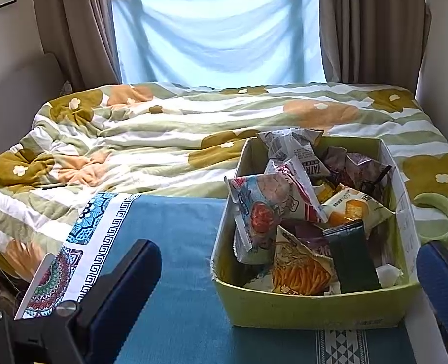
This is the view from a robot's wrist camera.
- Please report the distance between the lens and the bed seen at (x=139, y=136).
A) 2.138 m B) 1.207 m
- B
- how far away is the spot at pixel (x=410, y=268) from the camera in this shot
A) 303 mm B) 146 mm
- A
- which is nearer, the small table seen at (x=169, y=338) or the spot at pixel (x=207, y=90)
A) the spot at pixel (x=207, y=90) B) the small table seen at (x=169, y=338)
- B
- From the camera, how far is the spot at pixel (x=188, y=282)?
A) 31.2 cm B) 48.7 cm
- B
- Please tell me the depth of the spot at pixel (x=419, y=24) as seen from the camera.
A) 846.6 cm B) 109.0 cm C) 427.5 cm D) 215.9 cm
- B
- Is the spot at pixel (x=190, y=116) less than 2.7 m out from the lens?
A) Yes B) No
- A
